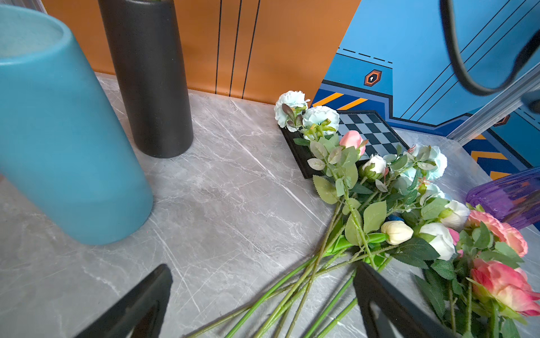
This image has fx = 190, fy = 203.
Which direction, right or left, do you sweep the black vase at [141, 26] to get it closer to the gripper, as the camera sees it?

Right

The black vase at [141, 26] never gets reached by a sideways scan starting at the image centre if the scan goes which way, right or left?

Right

